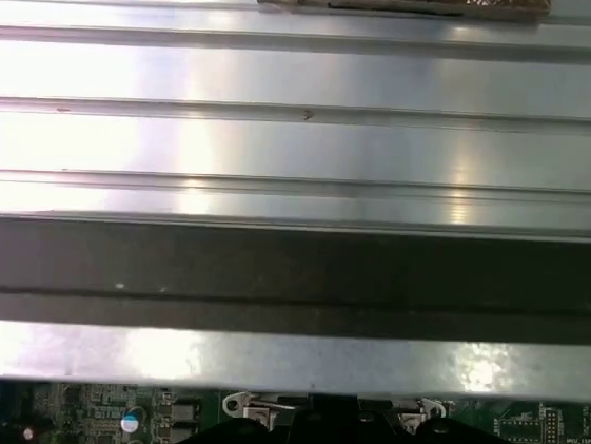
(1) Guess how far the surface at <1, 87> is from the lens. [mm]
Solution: 231 millimetres
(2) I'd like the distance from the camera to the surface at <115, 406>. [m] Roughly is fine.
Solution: 0.19 metres
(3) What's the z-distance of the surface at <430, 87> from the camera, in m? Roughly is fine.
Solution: 0.23 metres
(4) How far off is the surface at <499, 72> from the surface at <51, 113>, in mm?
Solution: 251 millimetres
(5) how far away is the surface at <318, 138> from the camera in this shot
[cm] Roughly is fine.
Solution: 23 centimetres
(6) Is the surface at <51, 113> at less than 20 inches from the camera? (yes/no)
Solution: yes
